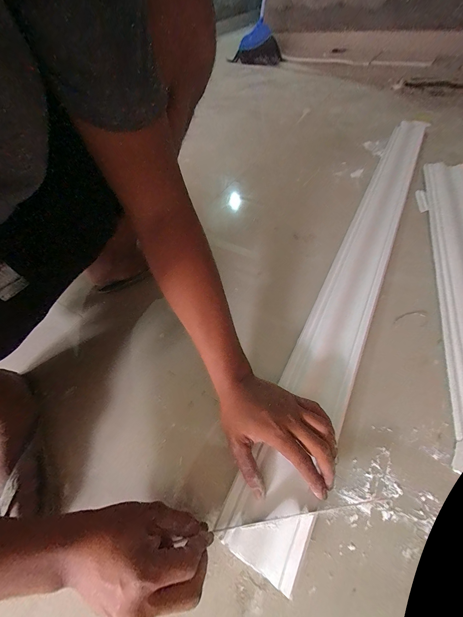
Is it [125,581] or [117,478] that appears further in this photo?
[117,478]

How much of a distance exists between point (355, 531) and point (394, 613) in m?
0.062

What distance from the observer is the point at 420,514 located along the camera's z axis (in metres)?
0.284

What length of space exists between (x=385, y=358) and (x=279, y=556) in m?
0.295

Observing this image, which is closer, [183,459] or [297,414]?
[297,414]

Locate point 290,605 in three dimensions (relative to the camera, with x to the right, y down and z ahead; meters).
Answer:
(0.060, 0.299, 0.250)

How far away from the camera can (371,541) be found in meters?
0.273

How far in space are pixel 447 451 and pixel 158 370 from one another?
1.380ft

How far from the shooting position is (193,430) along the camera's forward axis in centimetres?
35.5

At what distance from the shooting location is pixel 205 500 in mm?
304

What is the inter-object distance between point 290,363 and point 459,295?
0.381 metres

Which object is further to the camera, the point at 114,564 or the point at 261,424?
the point at 261,424

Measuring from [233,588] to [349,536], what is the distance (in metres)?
0.136

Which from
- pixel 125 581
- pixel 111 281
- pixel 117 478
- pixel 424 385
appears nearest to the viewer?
pixel 125 581

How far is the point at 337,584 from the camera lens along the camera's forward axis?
256mm

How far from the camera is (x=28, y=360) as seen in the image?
1.333 feet

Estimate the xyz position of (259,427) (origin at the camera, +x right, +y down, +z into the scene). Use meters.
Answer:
(0.033, 0.140, 0.293)

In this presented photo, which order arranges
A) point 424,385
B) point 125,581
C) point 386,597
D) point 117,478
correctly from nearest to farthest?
point 125,581, point 386,597, point 117,478, point 424,385

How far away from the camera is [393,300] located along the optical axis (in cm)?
46.6

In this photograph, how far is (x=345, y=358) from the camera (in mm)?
391

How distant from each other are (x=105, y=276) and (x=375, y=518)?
0.567m

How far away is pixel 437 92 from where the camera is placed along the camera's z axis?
45.78 inches

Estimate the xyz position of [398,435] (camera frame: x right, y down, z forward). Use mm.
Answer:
(224, 170, 333)
